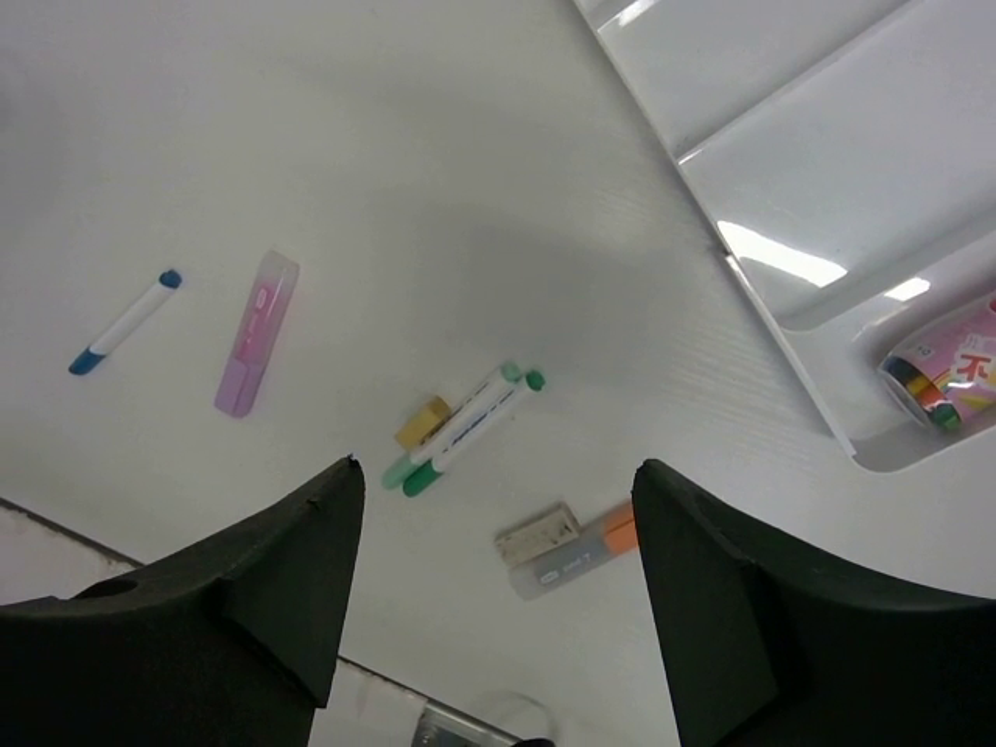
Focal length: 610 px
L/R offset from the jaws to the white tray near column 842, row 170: Right 16.7cm
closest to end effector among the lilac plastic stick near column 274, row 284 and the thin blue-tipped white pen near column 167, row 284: The lilac plastic stick
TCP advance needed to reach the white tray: 18.9cm
